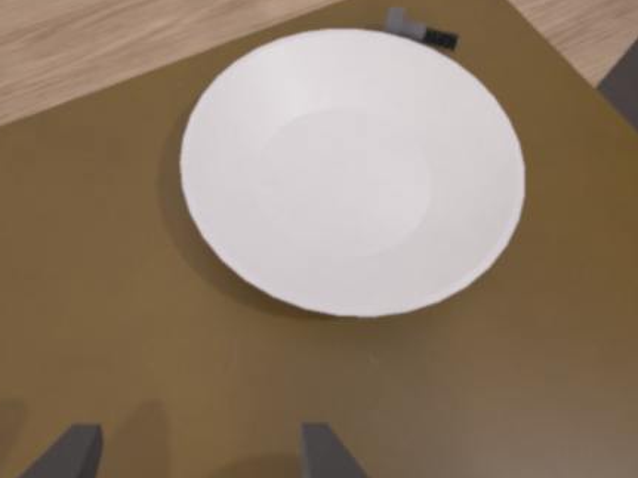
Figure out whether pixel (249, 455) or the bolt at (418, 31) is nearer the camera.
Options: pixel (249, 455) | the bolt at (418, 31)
pixel (249, 455)
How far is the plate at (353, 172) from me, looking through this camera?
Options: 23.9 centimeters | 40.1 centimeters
23.9 centimeters
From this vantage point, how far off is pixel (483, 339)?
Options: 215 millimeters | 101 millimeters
215 millimeters
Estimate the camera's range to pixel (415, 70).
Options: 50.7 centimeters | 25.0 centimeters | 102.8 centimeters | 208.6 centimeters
25.0 centimeters
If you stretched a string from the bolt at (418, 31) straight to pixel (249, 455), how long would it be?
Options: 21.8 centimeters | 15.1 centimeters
21.8 centimeters
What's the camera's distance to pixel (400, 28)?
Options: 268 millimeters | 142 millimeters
268 millimeters
